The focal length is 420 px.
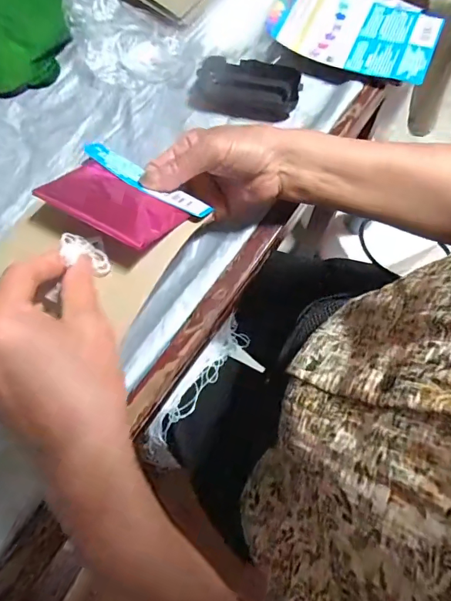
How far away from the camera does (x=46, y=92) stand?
0.458 m

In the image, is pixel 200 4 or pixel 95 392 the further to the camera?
pixel 200 4

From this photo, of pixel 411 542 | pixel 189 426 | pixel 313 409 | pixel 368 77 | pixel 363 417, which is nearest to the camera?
pixel 411 542

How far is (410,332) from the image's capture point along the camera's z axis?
0.270 meters

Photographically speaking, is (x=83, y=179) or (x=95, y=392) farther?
(x=83, y=179)

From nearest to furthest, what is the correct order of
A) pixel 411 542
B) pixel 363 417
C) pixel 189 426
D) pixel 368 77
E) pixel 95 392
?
pixel 411 542 < pixel 95 392 < pixel 363 417 < pixel 368 77 < pixel 189 426

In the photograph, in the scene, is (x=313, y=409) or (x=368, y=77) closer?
(x=313, y=409)

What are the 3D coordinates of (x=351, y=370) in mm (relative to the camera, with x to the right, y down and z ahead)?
(90, 48, 307)

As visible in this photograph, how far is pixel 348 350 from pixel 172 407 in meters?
0.277

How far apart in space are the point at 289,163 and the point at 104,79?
0.845 ft

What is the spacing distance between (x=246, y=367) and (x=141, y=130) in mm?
357

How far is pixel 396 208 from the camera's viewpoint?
358 millimetres

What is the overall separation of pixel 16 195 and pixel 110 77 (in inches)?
6.62

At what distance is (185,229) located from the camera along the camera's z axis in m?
0.326

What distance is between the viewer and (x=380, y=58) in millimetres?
442

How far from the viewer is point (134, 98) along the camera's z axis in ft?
1.492

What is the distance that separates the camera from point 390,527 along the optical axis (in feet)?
0.662

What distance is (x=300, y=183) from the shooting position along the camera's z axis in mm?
348

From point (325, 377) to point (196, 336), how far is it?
4.43 inches

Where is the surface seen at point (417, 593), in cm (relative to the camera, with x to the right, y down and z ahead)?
(7.7, 11.7, 18.2)

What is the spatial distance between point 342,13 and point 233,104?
17.1 cm

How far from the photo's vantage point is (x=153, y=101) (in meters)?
0.456

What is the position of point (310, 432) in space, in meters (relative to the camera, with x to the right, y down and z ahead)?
(0.057, 0.087, 0.294)
